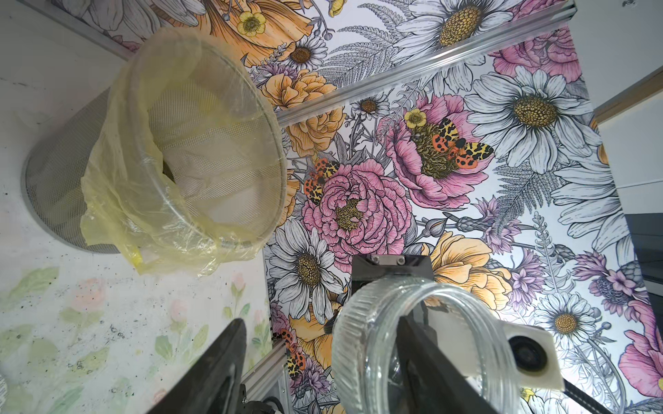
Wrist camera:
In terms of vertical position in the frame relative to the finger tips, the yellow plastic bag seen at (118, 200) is further up.
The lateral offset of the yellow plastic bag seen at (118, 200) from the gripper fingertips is 17 centimetres left.
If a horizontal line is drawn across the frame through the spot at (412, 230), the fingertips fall below it.
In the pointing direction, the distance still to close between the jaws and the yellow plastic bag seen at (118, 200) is 11 centimetres.
